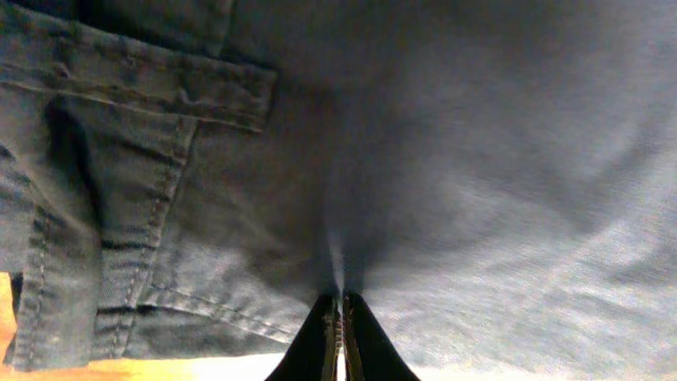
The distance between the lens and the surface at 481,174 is 85 millimeters.
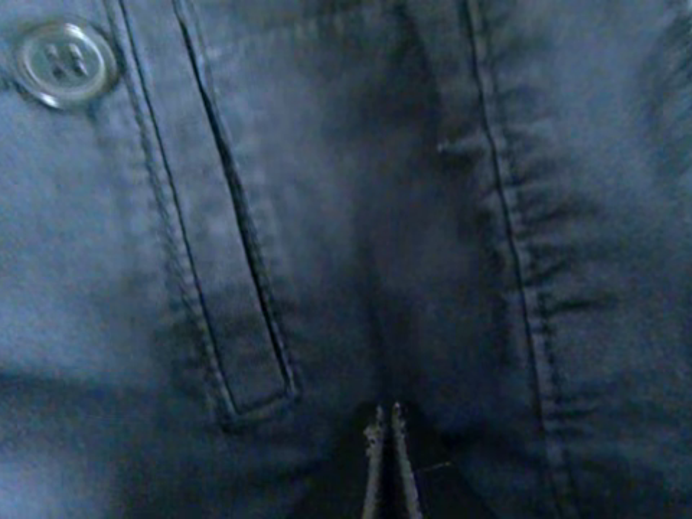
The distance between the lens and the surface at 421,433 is 76 millimeters.
